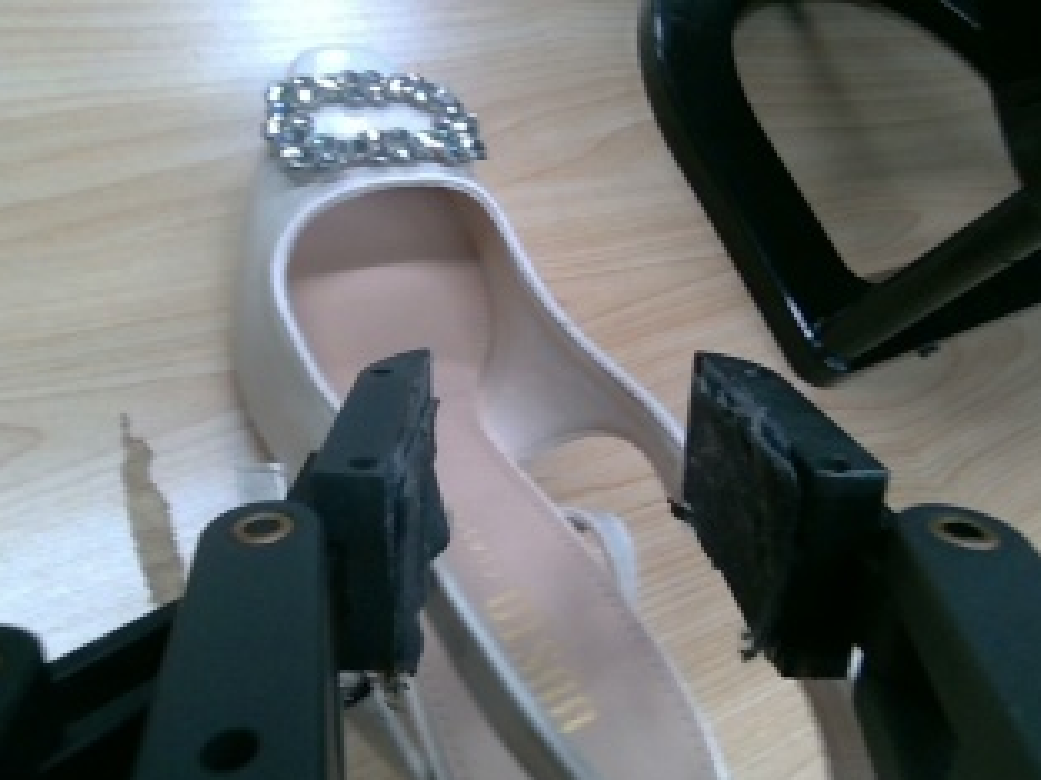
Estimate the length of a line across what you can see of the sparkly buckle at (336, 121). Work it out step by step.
Physical size ~ 5.6 cm
Opposite edges: (264, 125), (471, 114)
Apparent size = sqrt((471 - 264)**2 + (125 - 114)**2) = 207 px
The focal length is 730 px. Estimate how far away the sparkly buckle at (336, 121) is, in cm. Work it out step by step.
Distance = focal length * physical size / apparent size = 730 * 5.6 / 207 = 19.7 cm
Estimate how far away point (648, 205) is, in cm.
27.1
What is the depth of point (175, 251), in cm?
20.6
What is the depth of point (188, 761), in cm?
4.8
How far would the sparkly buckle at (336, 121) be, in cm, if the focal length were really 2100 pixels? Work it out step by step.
Distance = focal length * physical size / apparent size = 2100 * 5.6 / 207 = 56.8 cm
